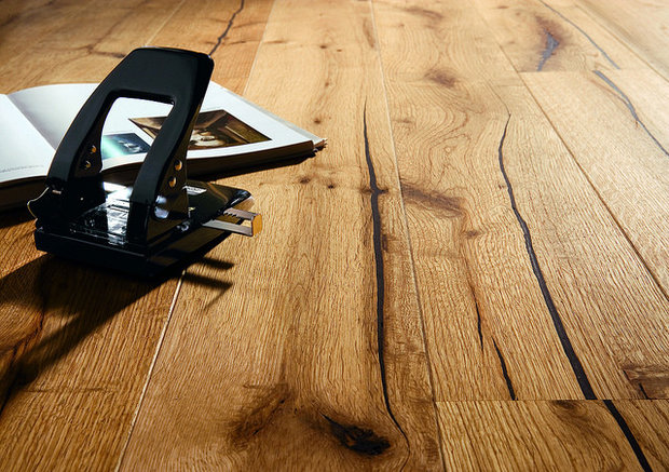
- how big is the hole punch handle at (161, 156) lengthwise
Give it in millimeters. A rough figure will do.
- At its longest, the hole punch handle at (161, 156) measures roughly 121 millimetres.
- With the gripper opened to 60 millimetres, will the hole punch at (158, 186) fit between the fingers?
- No.
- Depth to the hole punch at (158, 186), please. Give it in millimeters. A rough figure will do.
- The distance from the camera to the hole punch at (158, 186) is 618 millimetres.
